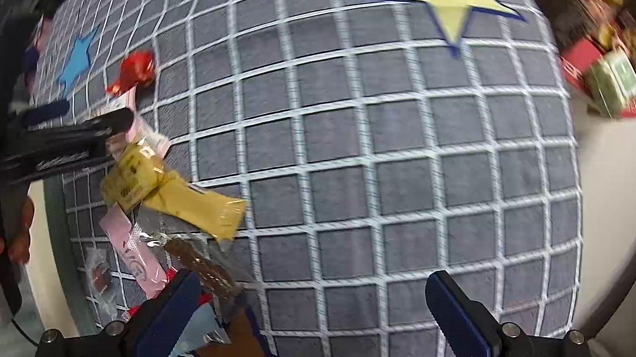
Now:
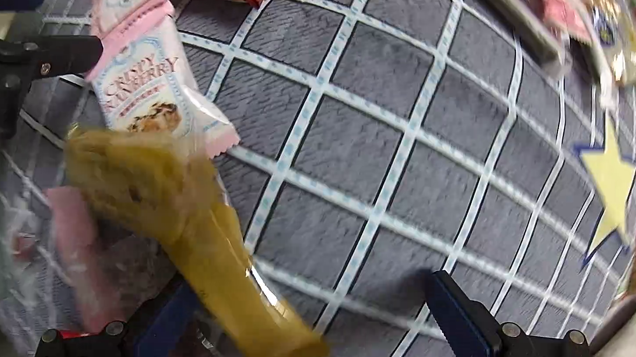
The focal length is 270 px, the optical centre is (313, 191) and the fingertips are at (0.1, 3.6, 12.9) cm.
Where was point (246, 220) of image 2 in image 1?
[188, 167]
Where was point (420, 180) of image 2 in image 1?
[253, 94]
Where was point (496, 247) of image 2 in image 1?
[328, 93]
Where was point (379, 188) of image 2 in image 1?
[234, 113]
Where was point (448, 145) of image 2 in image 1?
[259, 69]
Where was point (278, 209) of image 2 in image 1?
[199, 152]
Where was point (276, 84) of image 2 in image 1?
[177, 105]
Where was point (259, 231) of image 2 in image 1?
[196, 168]
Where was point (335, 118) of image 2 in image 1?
[203, 99]
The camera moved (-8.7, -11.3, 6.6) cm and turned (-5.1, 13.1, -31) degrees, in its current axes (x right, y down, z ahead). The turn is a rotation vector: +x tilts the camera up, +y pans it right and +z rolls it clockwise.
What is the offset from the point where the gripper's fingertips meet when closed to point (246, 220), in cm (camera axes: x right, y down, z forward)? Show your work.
In image 1: (188, 167)
Lens distortion: too large to triangulate
Estimated depth ≈ 11.5 cm
Right of the camera = (x − centre x) × depth / focal length = (246 − 313) × 11.5 / 270 = -2.9 cm
Down from the camera = (y − centre y) × depth / focal length = (220 − 191) × 11.5 / 270 = 1.2 cm
Offset = (right, down, depth) − fingertips = (-2.9, 1.2, 11.5) − (0.1, 3.6, 12.9) = (-3.0, -2.4, -1.4) cm
Between the fingers? no
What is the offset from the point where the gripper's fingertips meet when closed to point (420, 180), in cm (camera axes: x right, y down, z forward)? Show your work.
In image 1: (253, 94)
Lens distortion: small
Corrected for the turn = (253, 94) rotated by (5.1, -13.1, 31) degrees = (256, 24)
Disparity in x = 256 − 420 = -164 px
Pixels from centre = 256 − 313 = -57 px
Depth = (focal length × move right − pixels from centre × move ahead) / disparity = (270 × (-8.7) − (-57) × 6.6) / (-164) = (-2349 − (-376.2)) / (-164) = -1972.8 / (-164) = 12.0 cm
Right of the camera ≈ 5.1 cm
Down from the camera ≈ -0.5 cm
Offset = (right, down, depth) − fingertips = (5.1, -0.5, 12.0) − (0.1, 3.6, 12.9) = (5.0, -4.1, -0.9) cm
Between the fingers? no
